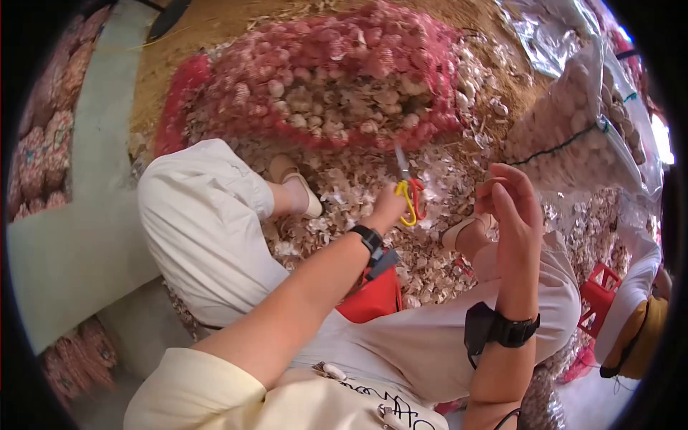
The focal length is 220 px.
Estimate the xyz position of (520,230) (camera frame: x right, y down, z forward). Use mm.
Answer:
(176, 11, 166)

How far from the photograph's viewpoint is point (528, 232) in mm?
163

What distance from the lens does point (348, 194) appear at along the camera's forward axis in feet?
2.078

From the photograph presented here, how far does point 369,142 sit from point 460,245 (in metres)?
0.399

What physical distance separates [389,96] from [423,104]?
0.107m

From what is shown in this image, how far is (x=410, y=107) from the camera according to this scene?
525mm

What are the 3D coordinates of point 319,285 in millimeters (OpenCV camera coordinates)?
(-32, 91, 294)

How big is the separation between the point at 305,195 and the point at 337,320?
13.47 inches

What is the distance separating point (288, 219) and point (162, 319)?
3.702 feet

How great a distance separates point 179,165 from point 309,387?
1.153ft

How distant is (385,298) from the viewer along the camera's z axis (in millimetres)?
462

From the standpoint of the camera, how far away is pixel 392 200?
0.442m

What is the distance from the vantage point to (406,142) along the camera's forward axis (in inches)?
21.89

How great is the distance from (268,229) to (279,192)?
210mm

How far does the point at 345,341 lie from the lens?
31.0 cm

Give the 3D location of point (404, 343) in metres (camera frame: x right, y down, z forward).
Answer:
(0.092, 0.182, 0.280)

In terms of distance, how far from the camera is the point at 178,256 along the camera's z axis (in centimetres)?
24.2

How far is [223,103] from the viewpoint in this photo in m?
0.484
